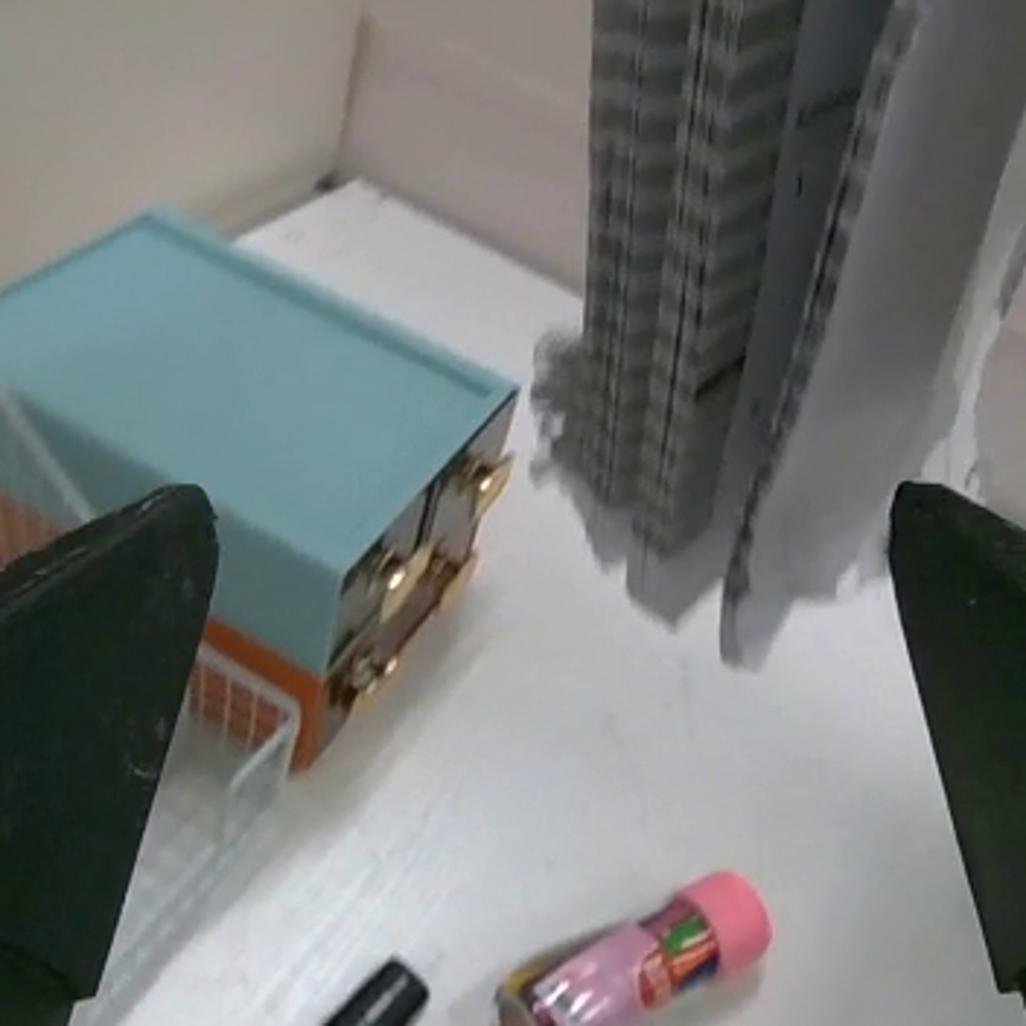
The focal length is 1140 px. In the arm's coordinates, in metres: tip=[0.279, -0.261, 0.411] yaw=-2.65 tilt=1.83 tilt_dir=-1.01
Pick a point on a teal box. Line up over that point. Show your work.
Teal box: at (167, 359)
Going straight down, the gripper lands: below the image
Gap right in the image ≈ -0.139 m
Gap up in the image ≈ 0.331 m
Image right, in the arm's axes = (cos(yaw), sin(yaw)) = (cos(-2.65), sin(-2.65)) = (-0.882, -0.472)
Image up, in the arm's axes = (-sin(yaw), cos(yaw)) = (0.472, -0.882)
Move = gap right × image right + gap up × image up = -0.139 × (-0.882, -0.472) + 0.331 × (0.472, -0.882) = (0.279, -0.226) m
New position = tip + move = (0.279, -0.261) + (0.279, -0.226) = (0.558, -0.487) m
Distance to move = √(0.279² + (-0.226)²) = 0.359 m
Lined up before moving (within 0.02 m)? 0.359 ≥ 0.02, so no
